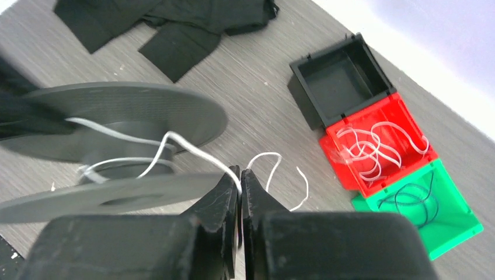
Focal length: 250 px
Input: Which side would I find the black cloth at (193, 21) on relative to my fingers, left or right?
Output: Easy: left.
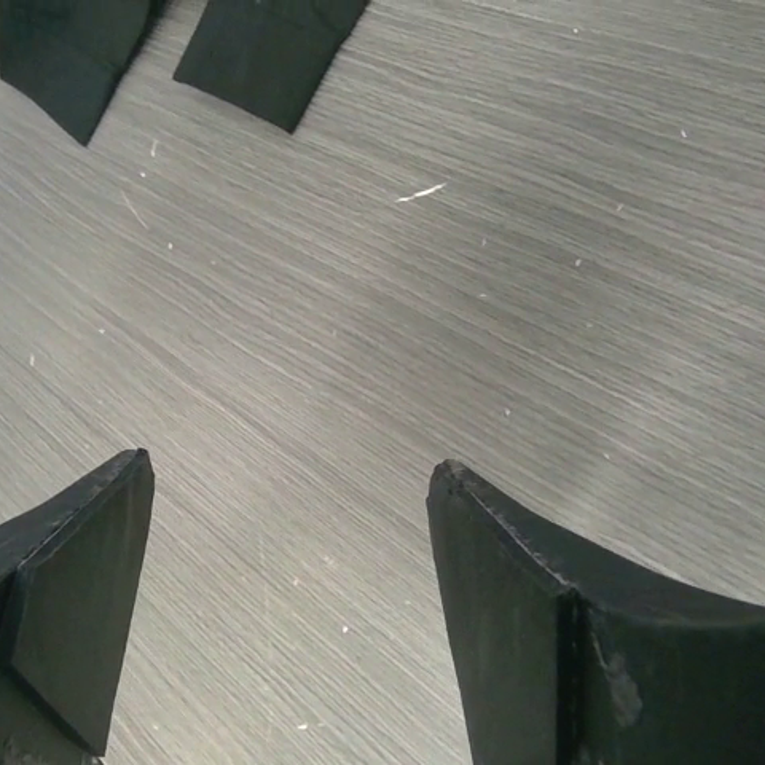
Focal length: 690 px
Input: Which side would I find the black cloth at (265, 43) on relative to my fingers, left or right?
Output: Easy: left.
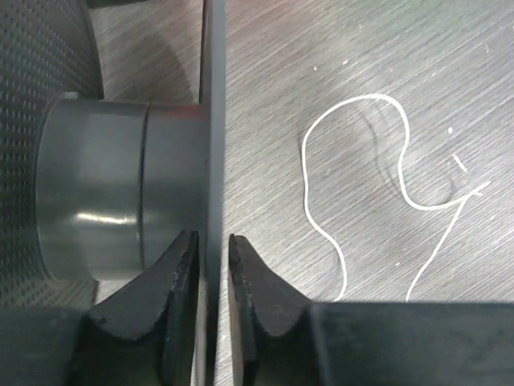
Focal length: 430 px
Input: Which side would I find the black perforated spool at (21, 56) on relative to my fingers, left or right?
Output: Easy: left.
